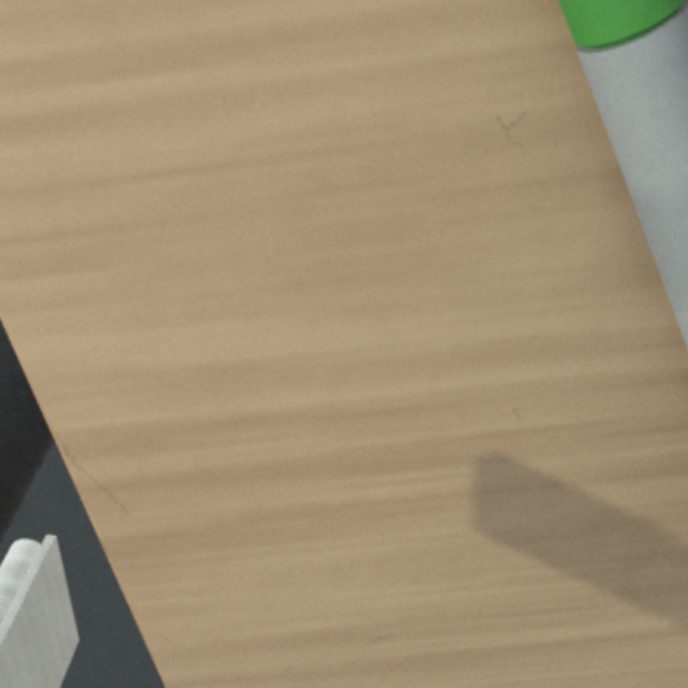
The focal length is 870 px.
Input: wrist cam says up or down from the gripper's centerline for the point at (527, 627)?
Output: Down.
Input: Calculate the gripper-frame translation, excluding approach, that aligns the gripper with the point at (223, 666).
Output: Left: 47 millimetres / down: 84 millimetres.
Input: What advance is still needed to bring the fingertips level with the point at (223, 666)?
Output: ~59 millimetres.
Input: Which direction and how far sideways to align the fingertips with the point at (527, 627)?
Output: Right: 20 millimetres.
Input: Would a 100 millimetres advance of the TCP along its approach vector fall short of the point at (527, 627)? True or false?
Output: False.
